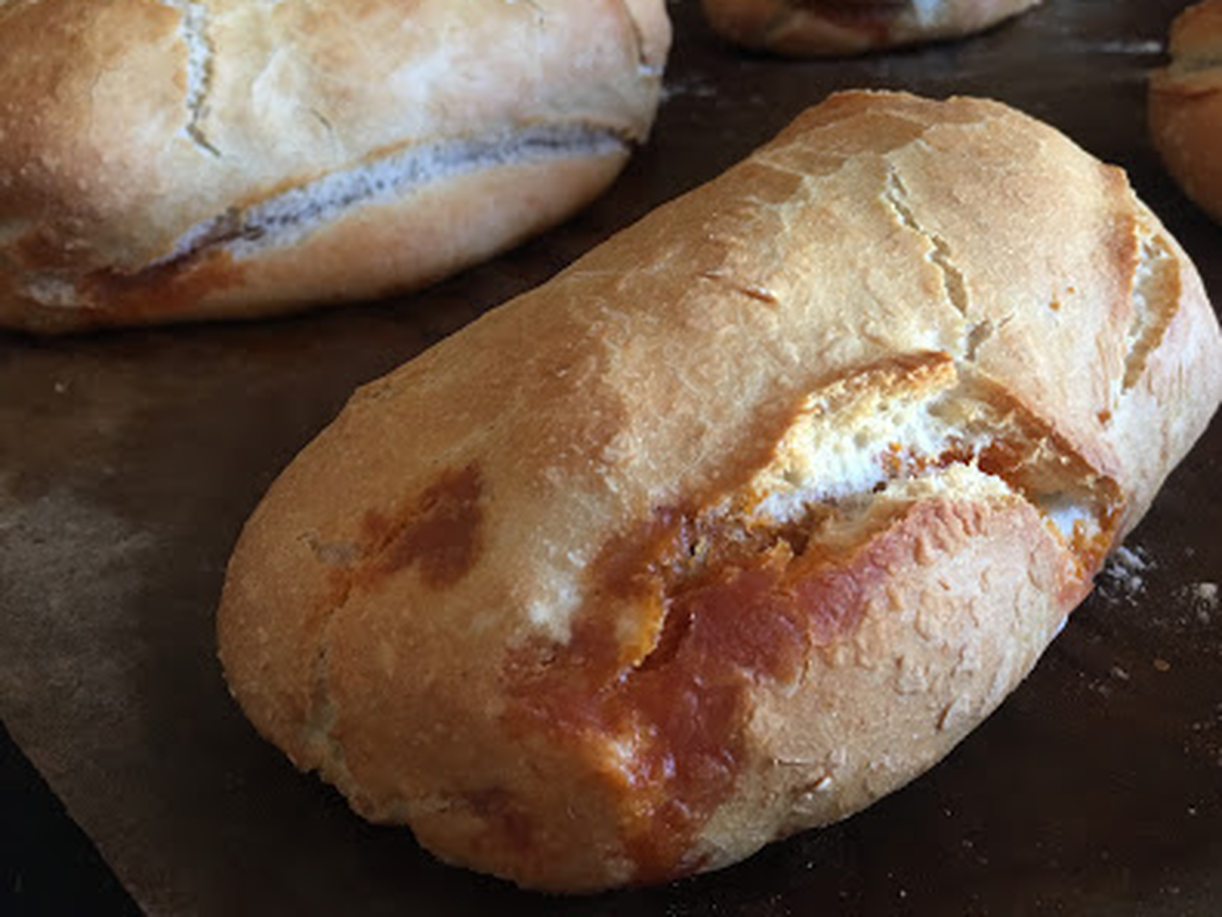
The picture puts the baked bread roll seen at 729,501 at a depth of 10.4 inches.
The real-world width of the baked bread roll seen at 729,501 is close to 2.8 inches.
